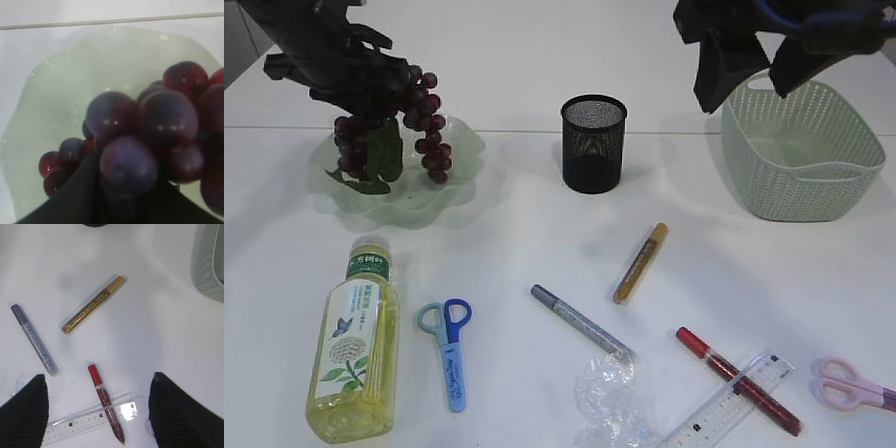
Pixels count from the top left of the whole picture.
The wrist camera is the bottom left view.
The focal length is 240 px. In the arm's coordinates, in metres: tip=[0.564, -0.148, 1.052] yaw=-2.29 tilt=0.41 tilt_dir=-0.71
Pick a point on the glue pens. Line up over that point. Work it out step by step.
Glue pens: pixel (91, 305)
Spot straight below the gripper: (95, 343)
Gap right in the picture ≈ -0.005 m
Gap up in the picture ≈ 0.062 m
Picture right, in the arm's axes = (cos(yaw), sin(yaw)) = (cos(-2.29), sin(-2.29)) = (-0.659, -0.752)
Picture up, in the arm's axes = (-sin(yaw), cos(yaw)) = (0.752, -0.659)
Move = gap right * picture right + gap up * picture up = -0.005 * (-0.659, -0.752) + 0.062 * (0.752, -0.659) = (0.050, -0.037) m
Target = tip + move = (0.564, -0.148) + (0.050, -0.037) = (0.614, -0.185) m
Length of the move = sqrt(0.050^2 + (-0.037)^2) = 0.062 m
Lined up to begin with (within 0.02 m)? 0.062 >= 0.02, so no
